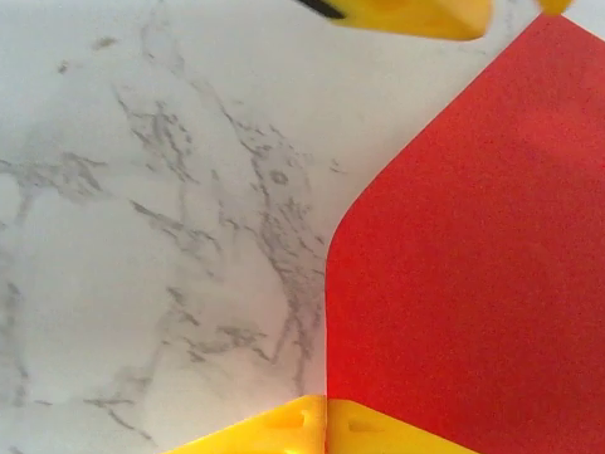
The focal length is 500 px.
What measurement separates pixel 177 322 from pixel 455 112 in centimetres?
10.5

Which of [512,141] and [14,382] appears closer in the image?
[14,382]

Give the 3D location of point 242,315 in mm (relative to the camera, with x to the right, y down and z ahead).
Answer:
(-15, 22, 127)

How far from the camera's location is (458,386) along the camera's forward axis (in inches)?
4.64

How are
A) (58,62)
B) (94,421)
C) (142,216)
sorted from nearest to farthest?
(94,421)
(142,216)
(58,62)

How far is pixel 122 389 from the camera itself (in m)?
0.118

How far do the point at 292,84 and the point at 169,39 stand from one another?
46mm

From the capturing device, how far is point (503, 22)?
0.178m

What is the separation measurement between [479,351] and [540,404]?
0.060ft

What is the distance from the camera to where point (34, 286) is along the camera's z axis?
0.130 m

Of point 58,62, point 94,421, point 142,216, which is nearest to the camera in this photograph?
point 94,421

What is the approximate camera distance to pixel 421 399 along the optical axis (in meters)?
0.117

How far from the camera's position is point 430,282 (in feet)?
0.424

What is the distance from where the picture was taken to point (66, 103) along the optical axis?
0.513ft

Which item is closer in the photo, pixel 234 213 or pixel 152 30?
pixel 234 213

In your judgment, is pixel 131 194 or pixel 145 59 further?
pixel 145 59

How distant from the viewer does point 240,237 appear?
137mm

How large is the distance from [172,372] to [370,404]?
0.048 m

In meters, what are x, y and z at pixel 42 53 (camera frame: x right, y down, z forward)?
(-0.085, -0.057, 0.166)

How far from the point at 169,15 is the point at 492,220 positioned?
12.9cm

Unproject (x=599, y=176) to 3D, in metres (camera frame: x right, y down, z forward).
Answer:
(0.090, -0.015, 0.145)

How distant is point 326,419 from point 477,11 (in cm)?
10.0

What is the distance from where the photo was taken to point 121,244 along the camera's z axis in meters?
0.135
